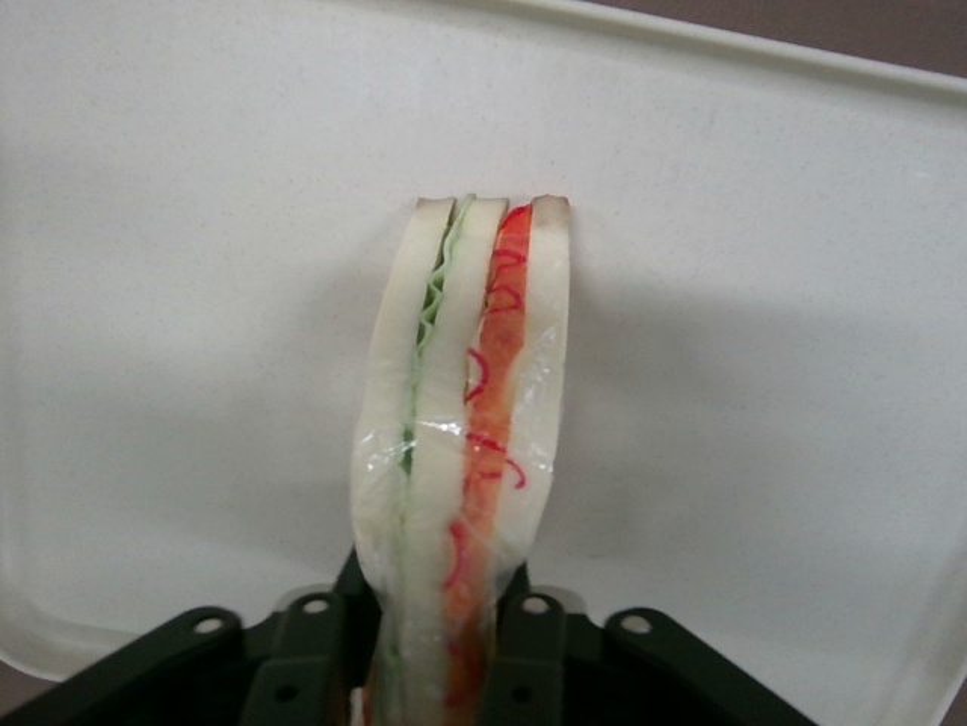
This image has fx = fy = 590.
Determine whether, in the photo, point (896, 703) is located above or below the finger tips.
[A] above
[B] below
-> [B]
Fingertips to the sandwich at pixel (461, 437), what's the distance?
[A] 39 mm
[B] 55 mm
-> [B]
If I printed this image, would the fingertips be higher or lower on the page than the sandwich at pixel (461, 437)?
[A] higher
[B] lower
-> [B]
